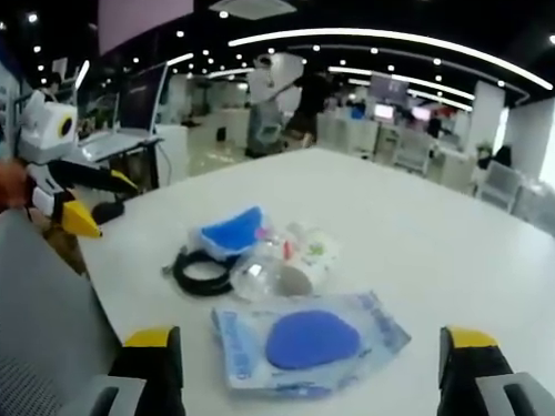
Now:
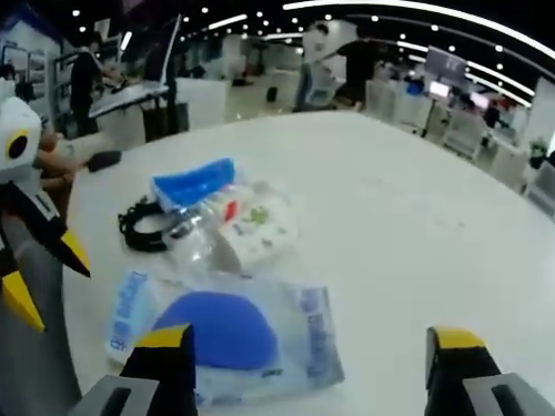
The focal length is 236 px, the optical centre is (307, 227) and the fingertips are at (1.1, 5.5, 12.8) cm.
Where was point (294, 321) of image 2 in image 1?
[363, 317]
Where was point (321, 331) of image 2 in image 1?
[383, 317]
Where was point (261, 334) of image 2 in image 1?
[346, 332]
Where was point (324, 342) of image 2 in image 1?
[388, 323]
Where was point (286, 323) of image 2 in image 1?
[359, 320]
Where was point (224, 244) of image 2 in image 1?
[298, 275]
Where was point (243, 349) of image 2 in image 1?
[338, 345]
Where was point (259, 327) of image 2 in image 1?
[343, 328]
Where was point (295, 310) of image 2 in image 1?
[360, 309]
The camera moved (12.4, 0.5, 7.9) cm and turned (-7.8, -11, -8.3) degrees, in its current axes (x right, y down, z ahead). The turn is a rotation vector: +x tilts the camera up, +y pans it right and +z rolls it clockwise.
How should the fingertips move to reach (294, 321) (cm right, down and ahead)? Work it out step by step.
Same point in image 1: (363, 317)
Lens distortion: small
With the camera's turn undone = (363, 317) rotated by (7.8, 11, 8.3) degrees = (398, 296)
Disparity in x = 398 - 294 = 104 px
Pixels from centre = 398 - 307 = 91 px
Depth = (focal length * move right - pixels from centre * move ahead) / disparity = (236 * 12.4 - 91 * 7.9) / 104 = (2926.4 - 718.9) / 104 = 2207.5 / 104 = 21.2 cm
Right of the camera ~ -1.3 cm
Down from the camera ~ 8.9 cm
Offset = (right, down, depth) - fingertips = (-1.3, 8.9, 21.2) - (1.1, 5.5, 12.8) = (-2.4, 3.4, 8.4) cm
Between the fingers? no
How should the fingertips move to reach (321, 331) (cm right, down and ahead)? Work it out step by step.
Same point in image 1: (383, 317)
Lens distortion: too large to triangulate
Estimated depth ~ 19.3 cm
Right of the camera ~ 1.2 cm
Down from the camera ~ 9.1 cm
Offset = (right, down, depth) - fingertips = (1.2, 9.1, 19.3) - (1.1, 5.5, 12.8) = (0.1, 3.6, 6.5) cm
Between the fingers? no
